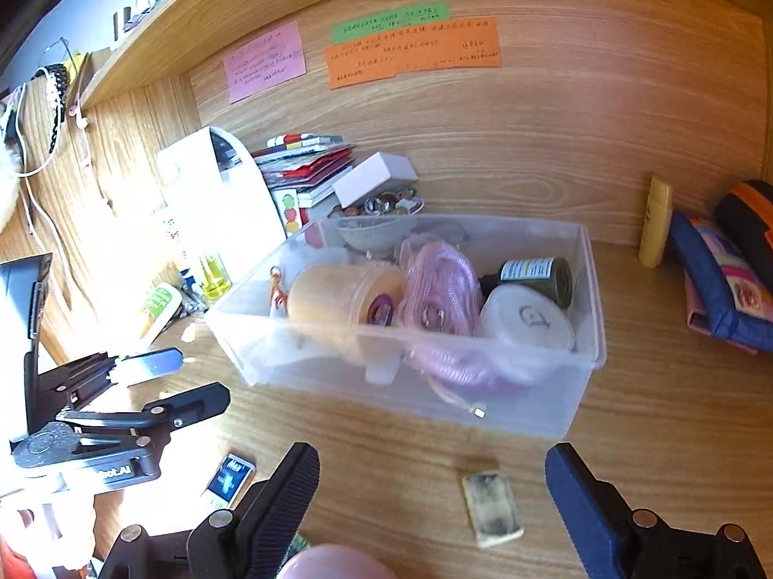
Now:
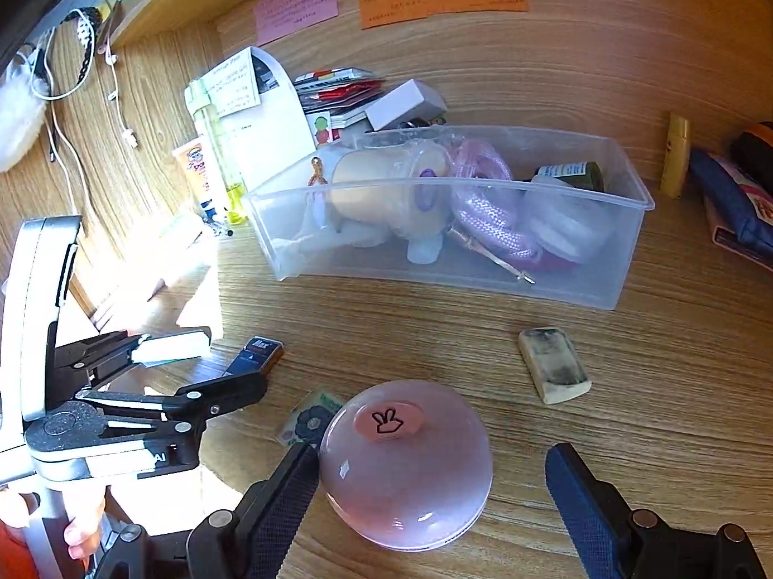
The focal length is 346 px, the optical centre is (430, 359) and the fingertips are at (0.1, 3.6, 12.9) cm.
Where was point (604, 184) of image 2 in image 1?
[571, 279]
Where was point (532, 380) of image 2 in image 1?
[470, 522]
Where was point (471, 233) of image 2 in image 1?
[423, 368]
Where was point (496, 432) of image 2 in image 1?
[433, 571]
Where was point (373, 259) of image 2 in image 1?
[334, 376]
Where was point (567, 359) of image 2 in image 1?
[503, 509]
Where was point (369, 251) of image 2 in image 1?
[329, 367]
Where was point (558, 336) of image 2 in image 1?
[498, 483]
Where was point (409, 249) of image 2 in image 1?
[367, 370]
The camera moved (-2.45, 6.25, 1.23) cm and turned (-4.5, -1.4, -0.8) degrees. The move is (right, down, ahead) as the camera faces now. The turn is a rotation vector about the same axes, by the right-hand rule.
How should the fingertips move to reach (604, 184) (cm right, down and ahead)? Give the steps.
Same point in image 1: (571, 279)
Lens distortion: too large to triangulate
Estimated depth ≈ 22.7 cm
Right of the camera ≈ 14.0 cm
Down from the camera ≈ -14.2 cm
From the fingertips = (right, down, depth) − fingertips = (14.0, -14.2, 22.7) − (0.1, 3.6, 12.9) = (13.9, -17.8, 9.8) cm
Between the fingers? no
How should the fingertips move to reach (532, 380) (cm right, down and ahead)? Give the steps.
Same point in image 1: (470, 522)
Lens distortion: too large to triangulate
Estimated depth ≈ 16.0 cm
Right of the camera ≈ 4.9 cm
Down from the camera ≈ 1.0 cm
From the fingertips = (right, down, depth) − fingertips = (4.9, 1.0, 16.0) − (0.1, 3.6, 12.9) = (4.8, -2.6, 3.1) cm
Between the fingers? no
